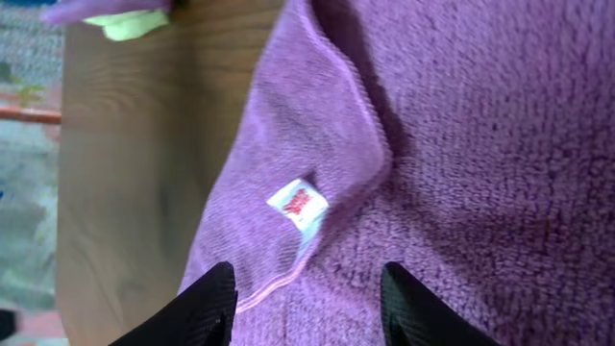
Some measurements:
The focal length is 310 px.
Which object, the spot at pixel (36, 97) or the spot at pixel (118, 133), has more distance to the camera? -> The spot at pixel (36, 97) is the farther one.
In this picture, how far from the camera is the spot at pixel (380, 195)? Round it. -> 5in.
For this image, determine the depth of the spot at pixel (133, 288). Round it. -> Roughly 13in from the viewpoint.
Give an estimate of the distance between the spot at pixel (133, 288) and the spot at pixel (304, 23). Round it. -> I'd say 13in.
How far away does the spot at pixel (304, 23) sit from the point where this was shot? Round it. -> Roughly 6in.
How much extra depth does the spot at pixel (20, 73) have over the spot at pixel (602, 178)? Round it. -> Around 29in deeper.
